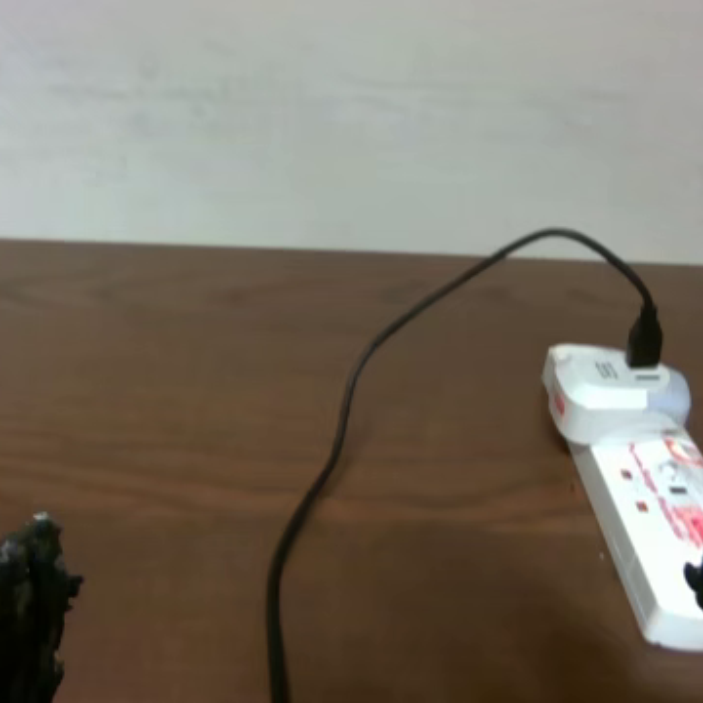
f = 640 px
How far ahead, along the approach direction, is the power strip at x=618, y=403 from the gripper fingers in mm? Leave out the unit.
212
Left of the end effector or right of it, where's the power strip?
right
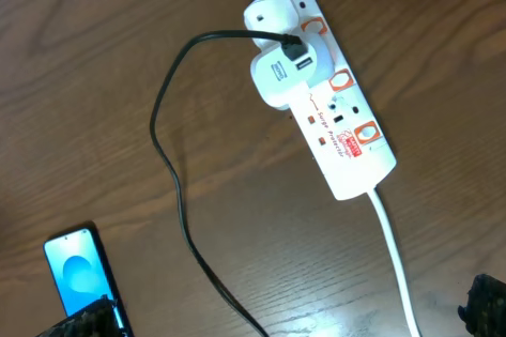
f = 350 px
How far ahead, along the approach direction, is the phone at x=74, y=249 from the gripper fingers in mm? Leave out the unit.
266
Left of the end effector or right of it, where's the white adapter at x=305, y=81?
right
